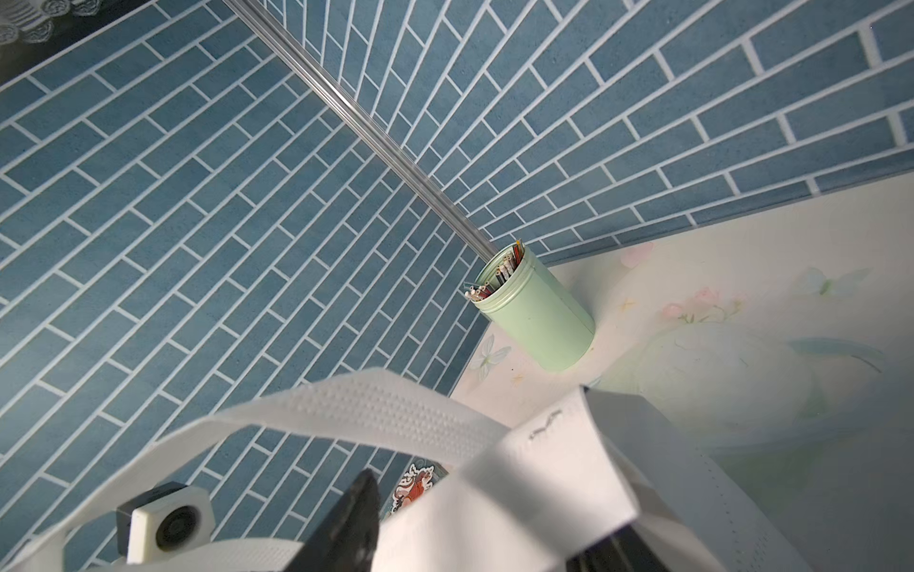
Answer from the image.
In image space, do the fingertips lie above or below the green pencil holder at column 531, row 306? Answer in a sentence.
In the frame, the fingertips are below the green pencil holder at column 531, row 306.
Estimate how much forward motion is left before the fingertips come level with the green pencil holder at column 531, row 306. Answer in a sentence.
In the pointing direction, the distance still to close between the jaws and the green pencil holder at column 531, row 306 is 0.318 m.
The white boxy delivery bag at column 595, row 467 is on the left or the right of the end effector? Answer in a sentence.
Measured against the claw, the white boxy delivery bag at column 595, row 467 lies right.
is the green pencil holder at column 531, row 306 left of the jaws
No
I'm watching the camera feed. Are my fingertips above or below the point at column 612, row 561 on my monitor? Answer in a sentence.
The fingertips appear above the point at column 612, row 561 in the 2D image.
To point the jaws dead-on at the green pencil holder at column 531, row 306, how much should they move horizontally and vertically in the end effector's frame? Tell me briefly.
The gripper should go 0.091 m right and 0.116 m down.
